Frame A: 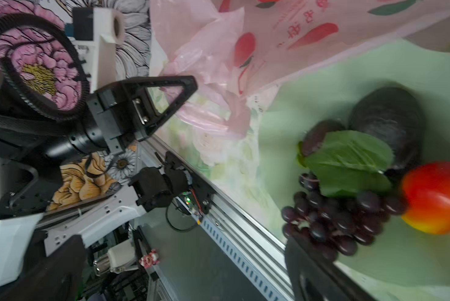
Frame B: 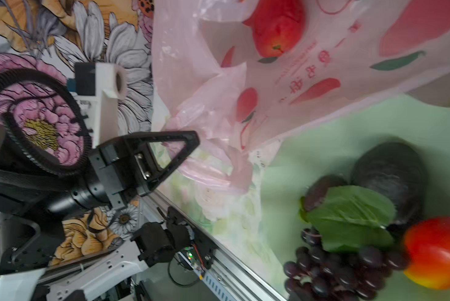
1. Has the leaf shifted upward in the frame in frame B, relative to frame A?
no
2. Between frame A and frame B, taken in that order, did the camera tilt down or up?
up
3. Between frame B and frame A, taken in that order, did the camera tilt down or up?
down
